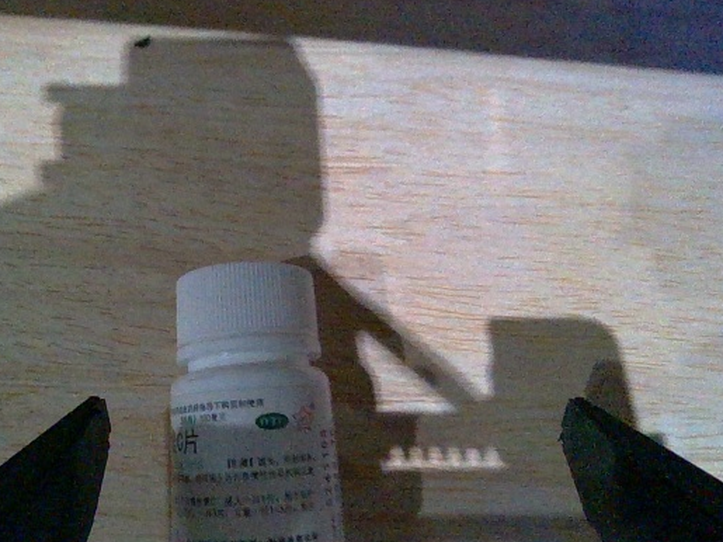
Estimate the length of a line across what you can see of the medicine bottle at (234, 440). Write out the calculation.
True size ~ 2.9 cm
Opposite edges: (172, 441), (335, 439)
Size in the image = sqrt((335 - 172)**2 + (441 - 439)**2) = 163 px
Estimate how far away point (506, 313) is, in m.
0.126
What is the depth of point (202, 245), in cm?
12.7
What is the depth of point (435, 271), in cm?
12.8
